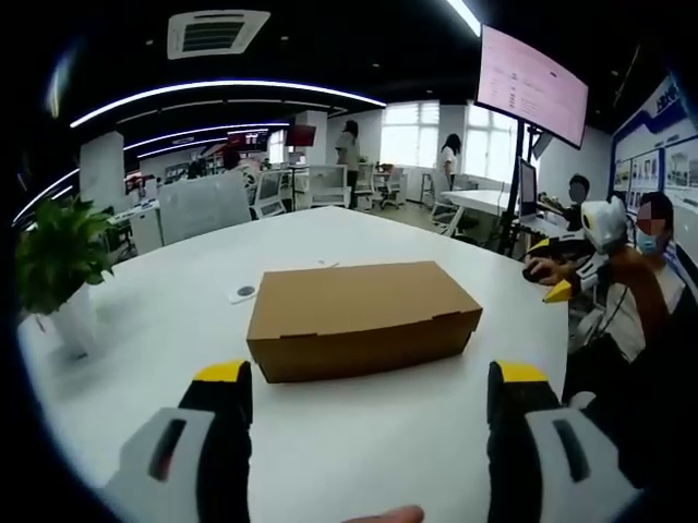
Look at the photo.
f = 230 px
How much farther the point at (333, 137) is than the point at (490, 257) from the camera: 530.5 cm.
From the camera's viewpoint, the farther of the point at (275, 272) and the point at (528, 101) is the point at (528, 101).
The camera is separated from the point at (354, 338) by 25.0 cm.
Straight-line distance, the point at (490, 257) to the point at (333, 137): 660.1 cm.
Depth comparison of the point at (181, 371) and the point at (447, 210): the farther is the point at (447, 210).
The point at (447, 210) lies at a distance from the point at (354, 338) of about 264.0 cm.
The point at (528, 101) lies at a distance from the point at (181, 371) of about 121.8 cm.
